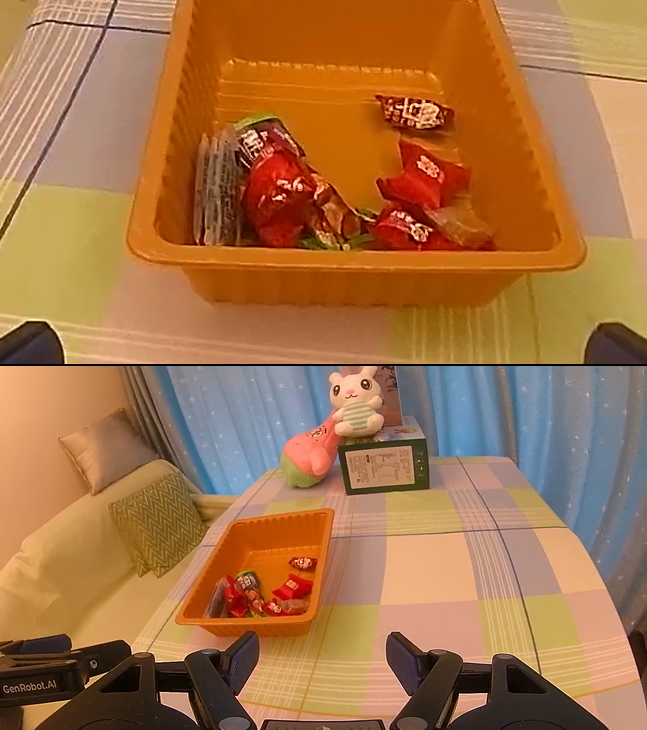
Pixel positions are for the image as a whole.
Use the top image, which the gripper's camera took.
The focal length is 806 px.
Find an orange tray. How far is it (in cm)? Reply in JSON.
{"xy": [175, 99], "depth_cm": 42.7}
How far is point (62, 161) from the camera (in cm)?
47.5
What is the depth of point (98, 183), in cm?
46.3
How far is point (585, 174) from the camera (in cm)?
50.9
